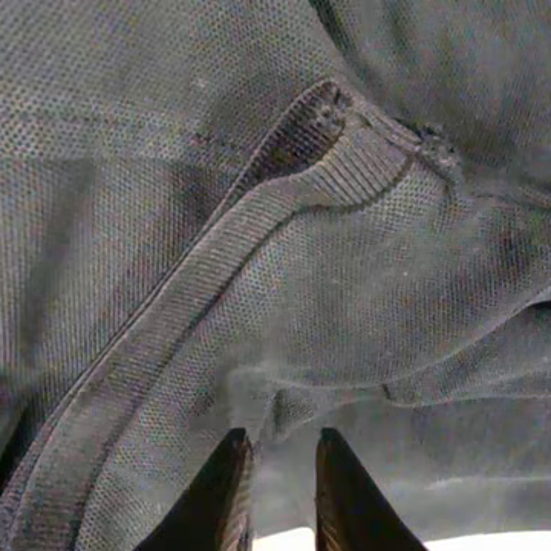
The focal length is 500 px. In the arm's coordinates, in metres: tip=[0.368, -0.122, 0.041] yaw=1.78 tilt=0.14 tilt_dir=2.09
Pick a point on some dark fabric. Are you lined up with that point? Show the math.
Dark fabric: at (429, 296)
Going straight down, the gripper lands at: (270, 373)
Offset right in the image ≈ 0.039 m
Offset up in the image ≈ 0.016 m
Image right, in the arm's axes = (cos(yaw), sin(yaw)) = (cos(1.78), sin(1.78)) = (-0.208, 0.978)
Image up, in the arm's axes = (-sin(yaw), cos(yaw)) = (-0.978, -0.208)
Move = offset right * image right + offset up * image up = 0.039 * (-0.208, 0.978) + 0.016 * (-0.978, -0.208) = (-0.024, 0.035) m
Goal = tip + move = (0.368, -0.122) + (-0.024, 0.035) = (0.344, -0.087) m
Distance to move = sqrt((-0.024)^2 + 0.035^2) = 0.042 m
Lined up (within 0.02 m)? 0.042 >= 0.02, so no
